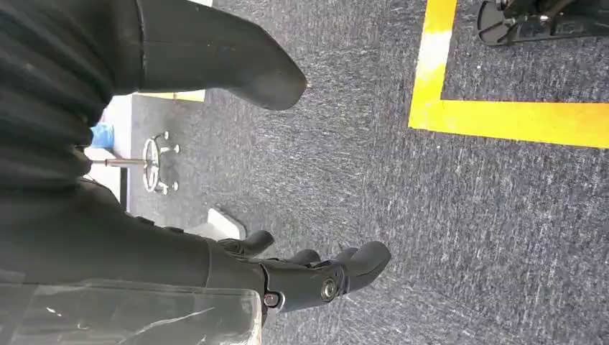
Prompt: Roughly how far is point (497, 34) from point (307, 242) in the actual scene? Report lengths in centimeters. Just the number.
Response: 65.9

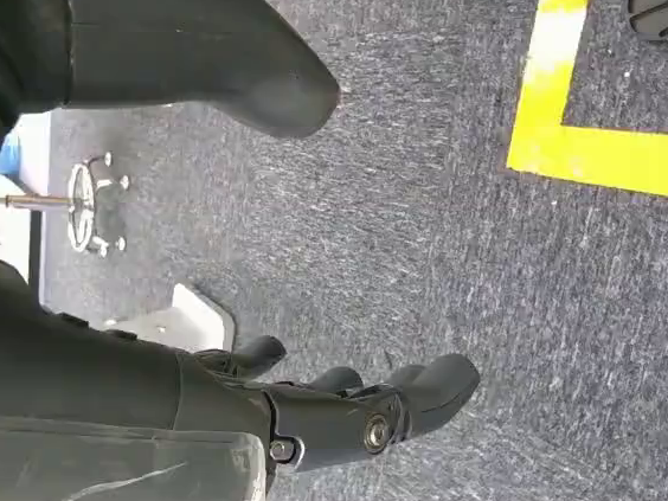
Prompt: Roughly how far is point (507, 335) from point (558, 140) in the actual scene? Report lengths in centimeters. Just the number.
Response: 25.0

